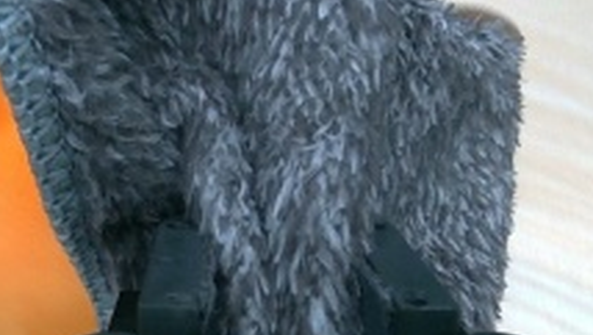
Which is closer: the spot at (583, 89), the grey fleece cloth near (256, 95)? Tell me briefly.
The grey fleece cloth near (256, 95) is closer.
Checking: how far is the spot at (220, 330) from my camera right now? Tell me briefly.
The depth is 0.082 metres.
i need the depth for the spot at (317, 333)
Tell me briefly.
It's roughly 0.082 metres from the lens.
The spot at (547, 272) or the spot at (151, 6): which one is nearer the camera? Tell me briefly.
It's the spot at (151, 6).
From the camera, how far is the spot at (281, 222)? Tell me briefly.
It's 0.087 metres away.
distance camera the spot at (73, 51)
Tell me briefly.
It's roughly 0.083 metres from the lens.
Next, the distance between the grey fleece cloth near (256, 95) and the spot at (151, 6). Tell me briefly.
Around 0.020 metres.
How far does the spot at (281, 222) sit from the spot at (73, 51)? Tell me briefly.
Looks like 0.038 metres.
